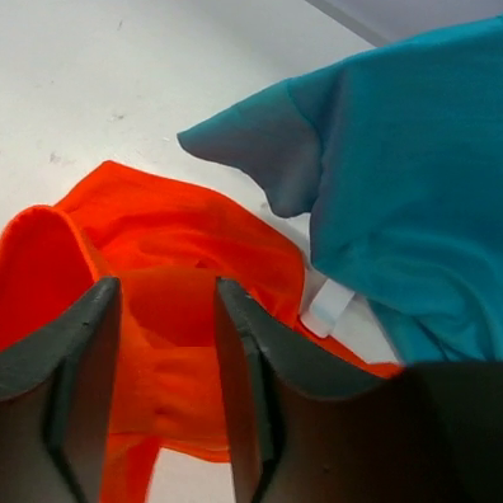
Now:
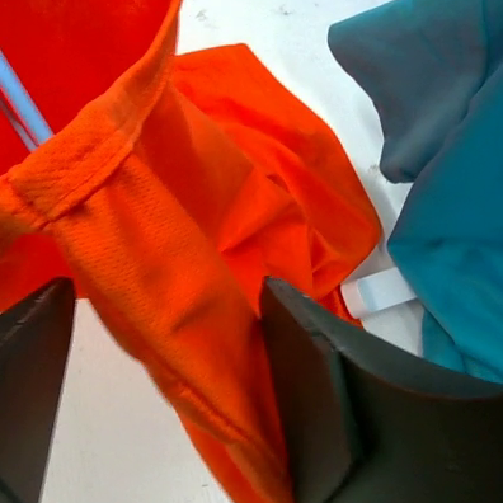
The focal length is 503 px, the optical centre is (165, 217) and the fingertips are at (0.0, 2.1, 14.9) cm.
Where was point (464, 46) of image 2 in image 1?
[296, 130]
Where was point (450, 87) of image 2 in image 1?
[298, 152]
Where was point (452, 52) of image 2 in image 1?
[289, 134]
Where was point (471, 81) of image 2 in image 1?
[313, 146]
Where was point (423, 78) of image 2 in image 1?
[274, 152]
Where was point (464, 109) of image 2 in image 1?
[318, 165]
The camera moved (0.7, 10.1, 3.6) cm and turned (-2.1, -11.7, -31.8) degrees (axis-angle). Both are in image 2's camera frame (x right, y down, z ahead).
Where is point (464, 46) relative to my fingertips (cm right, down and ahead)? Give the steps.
Match in image 1: (296, 130)
Lens distortion: small
Corrected for the turn = (296, 130) rotated by (2.1, 11.7, 31.8) degrees = (444, 223)
Shift in y = 223 - 46 = 177 px
Pixels from centre = 223 - 217 = 6 px
Depth = (focal length * move down - pixels from centre * move ahead) / shift = (503 * 10.1 - 6 * 3.6) / 177 = (5080.3 - 21.6) / 177 = 5058.7 / 177 = 28.6 cm
Right of the camera ~ 17.2 cm
Down from the camera ~ -9.9 cm
Offset = (right, down, depth) - fingertips = (17.2, -9.9, 28.6) - (0.0, 2.1, 14.9) = (17.2, -12.0, 13.7) cm
Would the fingertips close on that exact spot? no
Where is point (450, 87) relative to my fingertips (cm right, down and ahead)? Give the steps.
Match in image 1: (298, 152)
Lens distortion: small
Corrected for the turn = (298, 152) rotated by (2.1, 11.7, 31.8) degrees = (433, 244)
Shift in y = 244 - 87 = 157 px
Pixels from centre = 244 - 217 = 27 px
Depth = (focal length * move down - pixels from centre * move ahead) / shift = (503 * 10.1 - 27 * 3.6) / 157 = (5080.3 - 97.2) / 157 = 4983.1 / 157 = 31.7 cm
Right of the camera ~ 18.2 cm
Down from the camera ~ -8.4 cm
Offset = (right, down, depth) - fingertips = (18.2, -8.4, 31.7) - (0.0, 2.1, 14.9) = (18.2, -10.5, 16.8) cm
Would the fingertips close on that exact spot? no
